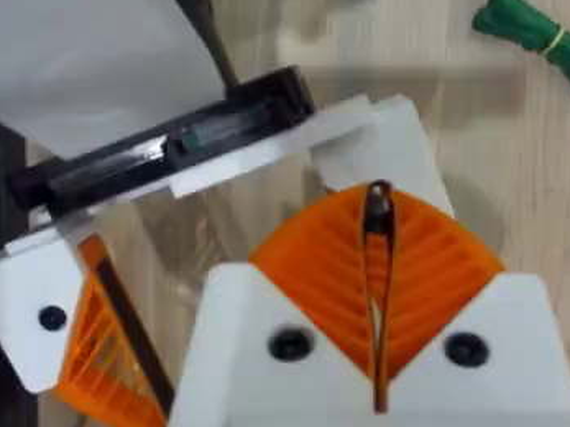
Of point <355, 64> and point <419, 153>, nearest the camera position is point <419, 153>.
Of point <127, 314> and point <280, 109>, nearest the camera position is point <280, 109>.
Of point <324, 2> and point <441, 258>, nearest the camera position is point <441, 258>.
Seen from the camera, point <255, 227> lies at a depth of 40.8 centimeters.
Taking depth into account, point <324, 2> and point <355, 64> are 4.3 centimeters apart.
